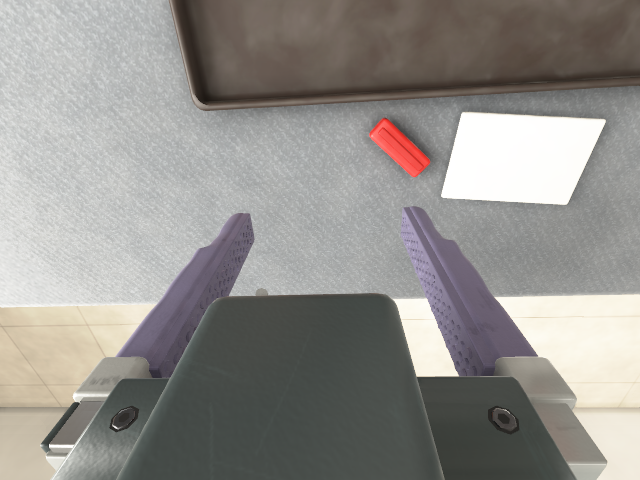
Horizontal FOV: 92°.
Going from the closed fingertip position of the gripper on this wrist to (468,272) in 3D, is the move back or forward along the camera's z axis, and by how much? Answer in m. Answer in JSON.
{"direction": "back", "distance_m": 0.062}

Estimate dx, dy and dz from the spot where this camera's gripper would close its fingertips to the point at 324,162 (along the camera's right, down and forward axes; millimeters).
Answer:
(2, -75, 166)

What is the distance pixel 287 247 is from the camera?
387 millimetres

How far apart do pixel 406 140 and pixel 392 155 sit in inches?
0.76

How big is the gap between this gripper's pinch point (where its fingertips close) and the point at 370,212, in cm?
20.1

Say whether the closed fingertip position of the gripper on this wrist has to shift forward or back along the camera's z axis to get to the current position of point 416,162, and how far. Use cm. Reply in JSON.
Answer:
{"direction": "forward", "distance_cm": 14.5}

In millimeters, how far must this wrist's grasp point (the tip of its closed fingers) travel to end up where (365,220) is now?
204

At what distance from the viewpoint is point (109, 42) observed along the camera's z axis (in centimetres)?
28.8

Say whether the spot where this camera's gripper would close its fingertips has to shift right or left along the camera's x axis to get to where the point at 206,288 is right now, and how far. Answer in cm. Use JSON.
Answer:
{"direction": "left", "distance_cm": 4.4}

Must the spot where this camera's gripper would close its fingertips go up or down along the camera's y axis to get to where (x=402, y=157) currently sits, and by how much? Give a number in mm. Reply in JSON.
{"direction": "up", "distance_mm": 76}

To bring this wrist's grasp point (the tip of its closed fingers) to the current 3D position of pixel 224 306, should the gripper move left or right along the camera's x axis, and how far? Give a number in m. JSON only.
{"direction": "left", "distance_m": 0.019}

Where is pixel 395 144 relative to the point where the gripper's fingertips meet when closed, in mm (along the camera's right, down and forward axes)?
(72, -86, 137)

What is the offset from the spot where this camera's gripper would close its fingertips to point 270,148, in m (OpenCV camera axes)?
(-0.056, -0.089, 0.161)

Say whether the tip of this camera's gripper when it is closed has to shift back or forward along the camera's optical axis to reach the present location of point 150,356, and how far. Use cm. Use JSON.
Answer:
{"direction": "back", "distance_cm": 8.7}

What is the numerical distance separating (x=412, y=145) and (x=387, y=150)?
0.025 m

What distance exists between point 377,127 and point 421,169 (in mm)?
64

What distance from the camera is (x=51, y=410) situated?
1.823 m

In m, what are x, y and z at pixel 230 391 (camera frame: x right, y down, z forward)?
(-0.010, 0.018, 0.036)

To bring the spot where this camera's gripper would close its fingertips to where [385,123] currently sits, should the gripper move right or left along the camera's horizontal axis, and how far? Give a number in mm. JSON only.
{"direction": "right", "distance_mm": 60}

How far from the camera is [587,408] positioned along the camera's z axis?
5.427 ft
